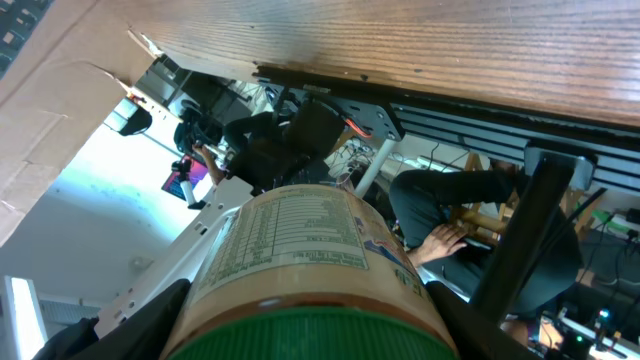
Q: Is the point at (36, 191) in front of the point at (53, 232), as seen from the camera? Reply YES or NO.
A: YES
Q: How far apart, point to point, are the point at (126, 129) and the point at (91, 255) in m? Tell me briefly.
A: approx 3.33 meters
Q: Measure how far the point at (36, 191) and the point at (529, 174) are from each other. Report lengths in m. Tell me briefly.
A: My estimate is 0.94 meters.
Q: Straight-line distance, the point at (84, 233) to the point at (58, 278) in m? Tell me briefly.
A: That's roughly 0.58 meters.
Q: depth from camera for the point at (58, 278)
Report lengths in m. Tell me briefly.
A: 3.88 meters.
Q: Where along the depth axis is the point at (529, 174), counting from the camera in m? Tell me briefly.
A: Somewhere near 0.28 meters.
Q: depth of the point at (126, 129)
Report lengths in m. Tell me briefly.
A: It's about 1.65 meters away.
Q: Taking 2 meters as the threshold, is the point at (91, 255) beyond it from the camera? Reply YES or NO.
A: YES
